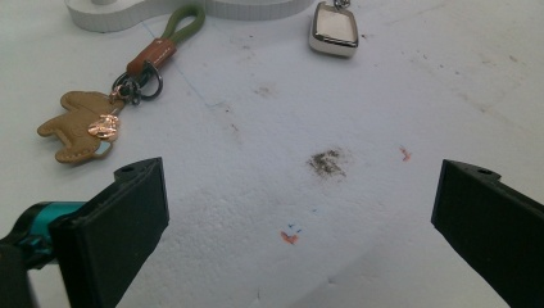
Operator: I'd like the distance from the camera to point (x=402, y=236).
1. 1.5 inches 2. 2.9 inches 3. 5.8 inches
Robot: 3
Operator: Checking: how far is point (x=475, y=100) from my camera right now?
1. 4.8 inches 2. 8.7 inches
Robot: 2
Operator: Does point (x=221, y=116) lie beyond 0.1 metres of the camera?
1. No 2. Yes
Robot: 2
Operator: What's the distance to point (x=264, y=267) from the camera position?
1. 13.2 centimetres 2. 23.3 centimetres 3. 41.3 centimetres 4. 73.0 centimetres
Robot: 1
